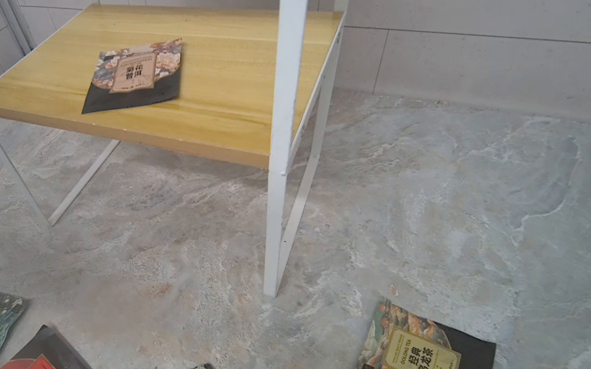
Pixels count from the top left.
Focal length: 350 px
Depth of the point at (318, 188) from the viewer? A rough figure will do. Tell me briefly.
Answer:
Depth: 447 millimeters.
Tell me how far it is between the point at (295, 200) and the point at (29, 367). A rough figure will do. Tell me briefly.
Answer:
323 millimeters
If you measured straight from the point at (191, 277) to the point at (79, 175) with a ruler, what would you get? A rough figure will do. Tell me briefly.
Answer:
I'd say 244 millimeters.
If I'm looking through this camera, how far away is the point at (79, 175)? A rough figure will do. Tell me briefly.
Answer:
Somewhere near 449 millimeters.
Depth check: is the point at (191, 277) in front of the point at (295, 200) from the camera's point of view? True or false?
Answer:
True.
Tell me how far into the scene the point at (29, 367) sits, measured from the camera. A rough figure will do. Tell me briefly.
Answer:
Its depth is about 264 millimeters.
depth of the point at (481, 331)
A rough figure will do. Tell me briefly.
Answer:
Its depth is about 342 millimeters.
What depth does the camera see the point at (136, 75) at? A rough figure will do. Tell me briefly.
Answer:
It's 294 millimeters away.
